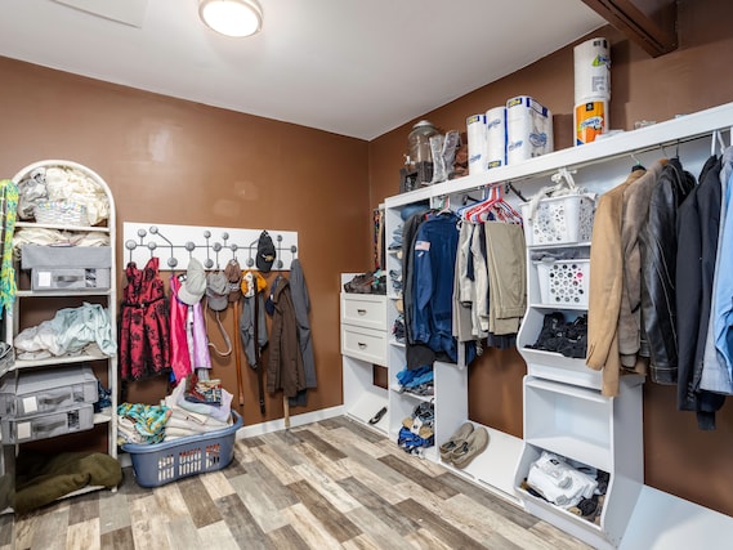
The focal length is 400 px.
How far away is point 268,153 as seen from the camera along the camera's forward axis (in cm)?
328

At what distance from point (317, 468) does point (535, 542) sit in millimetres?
1307

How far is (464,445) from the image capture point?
8.38 ft

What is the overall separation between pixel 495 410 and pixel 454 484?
2.02 ft

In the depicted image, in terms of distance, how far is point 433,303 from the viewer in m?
2.47

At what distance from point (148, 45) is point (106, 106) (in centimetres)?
63

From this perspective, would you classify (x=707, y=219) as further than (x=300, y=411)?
No

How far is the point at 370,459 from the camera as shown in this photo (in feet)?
8.89

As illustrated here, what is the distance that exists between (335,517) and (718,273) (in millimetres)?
1945

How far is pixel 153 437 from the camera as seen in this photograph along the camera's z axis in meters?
2.37

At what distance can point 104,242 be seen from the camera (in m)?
2.37

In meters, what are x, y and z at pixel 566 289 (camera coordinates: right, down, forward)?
(0.97, 0.07, 1.99)

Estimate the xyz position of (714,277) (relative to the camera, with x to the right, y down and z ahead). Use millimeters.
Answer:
(1175, 9, 1396)

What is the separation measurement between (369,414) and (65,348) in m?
2.22

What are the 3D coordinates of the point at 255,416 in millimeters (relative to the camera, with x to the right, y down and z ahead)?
(-874, 1113, 3163)

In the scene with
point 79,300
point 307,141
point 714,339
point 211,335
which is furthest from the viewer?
point 307,141

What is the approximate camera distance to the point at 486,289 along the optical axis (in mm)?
2263

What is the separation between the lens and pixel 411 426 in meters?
2.89

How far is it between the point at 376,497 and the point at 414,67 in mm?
2587

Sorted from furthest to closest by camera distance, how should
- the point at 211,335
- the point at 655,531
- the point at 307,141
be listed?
the point at 307,141 → the point at 211,335 → the point at 655,531

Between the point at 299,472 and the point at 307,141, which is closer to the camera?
the point at 299,472

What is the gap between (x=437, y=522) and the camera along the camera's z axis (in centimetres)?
201

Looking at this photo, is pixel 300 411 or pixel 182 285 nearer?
pixel 182 285
